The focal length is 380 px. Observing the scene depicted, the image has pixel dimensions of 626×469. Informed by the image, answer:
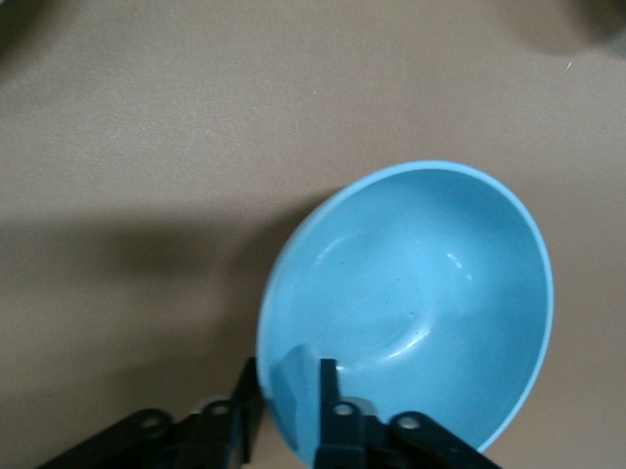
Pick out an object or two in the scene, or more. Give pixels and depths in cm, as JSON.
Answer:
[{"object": "bowl", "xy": [411, 293], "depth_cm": 18.1}]

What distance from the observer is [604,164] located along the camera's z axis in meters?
0.247

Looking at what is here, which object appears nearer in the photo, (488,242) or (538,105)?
(488,242)

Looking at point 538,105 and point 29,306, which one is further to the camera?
point 538,105

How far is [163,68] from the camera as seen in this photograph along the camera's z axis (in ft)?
0.509

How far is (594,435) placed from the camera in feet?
0.924

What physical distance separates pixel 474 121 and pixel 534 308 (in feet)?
0.347

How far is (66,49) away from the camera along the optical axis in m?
0.143

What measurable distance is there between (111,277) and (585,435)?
335 mm

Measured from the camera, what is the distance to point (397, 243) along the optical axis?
17.3 centimetres

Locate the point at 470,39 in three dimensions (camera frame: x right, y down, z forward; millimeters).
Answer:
(83, -107, 201)

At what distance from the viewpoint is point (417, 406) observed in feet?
0.569

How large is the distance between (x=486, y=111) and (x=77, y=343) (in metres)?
0.233

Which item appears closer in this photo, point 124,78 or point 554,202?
point 124,78

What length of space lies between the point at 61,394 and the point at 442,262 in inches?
6.92

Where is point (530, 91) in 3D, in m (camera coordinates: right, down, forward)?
(0.125, -0.086, 0.218)

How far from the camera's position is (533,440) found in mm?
261

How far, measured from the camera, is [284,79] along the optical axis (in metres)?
0.171
